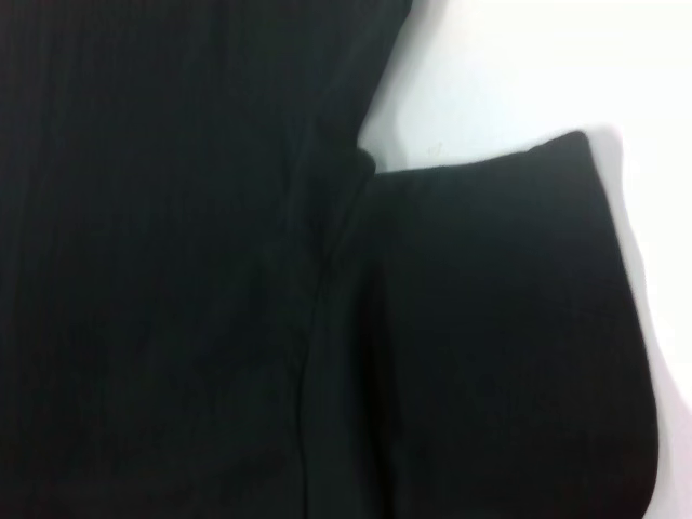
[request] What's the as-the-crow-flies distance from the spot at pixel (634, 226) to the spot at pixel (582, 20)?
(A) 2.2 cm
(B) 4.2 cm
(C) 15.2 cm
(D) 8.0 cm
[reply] (D)
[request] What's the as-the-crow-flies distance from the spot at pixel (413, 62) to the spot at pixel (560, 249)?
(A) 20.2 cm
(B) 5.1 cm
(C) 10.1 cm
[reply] (C)
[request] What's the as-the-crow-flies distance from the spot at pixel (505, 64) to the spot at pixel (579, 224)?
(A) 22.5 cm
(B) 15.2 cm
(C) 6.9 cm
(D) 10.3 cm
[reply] (C)
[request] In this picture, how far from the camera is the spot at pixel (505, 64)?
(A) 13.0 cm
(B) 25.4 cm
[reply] (B)
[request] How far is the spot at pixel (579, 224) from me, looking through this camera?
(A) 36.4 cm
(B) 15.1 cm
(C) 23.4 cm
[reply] (C)
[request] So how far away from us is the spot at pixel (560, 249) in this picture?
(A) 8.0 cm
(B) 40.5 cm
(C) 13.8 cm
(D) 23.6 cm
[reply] (D)
